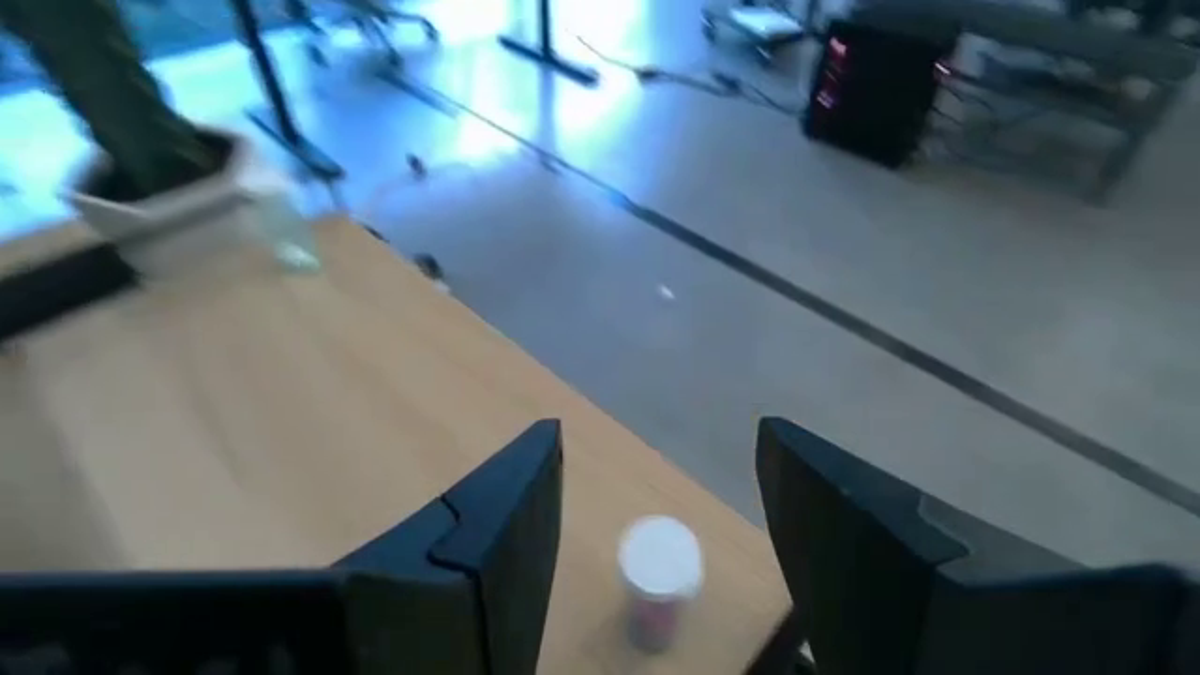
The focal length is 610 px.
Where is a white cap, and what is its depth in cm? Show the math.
Position in the image: (660, 559)
Edge pixels: (660, 516), (660, 599)
Size in the image = 599 - 516 = 83 px
Physical size ≈ 2.6 cm
Distance = focal length × physical size / size in the image = 610 × 2.6 / 83 = 19.1 cm
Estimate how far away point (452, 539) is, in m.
0.064
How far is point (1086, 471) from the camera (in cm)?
143.6
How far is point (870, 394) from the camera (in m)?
1.592
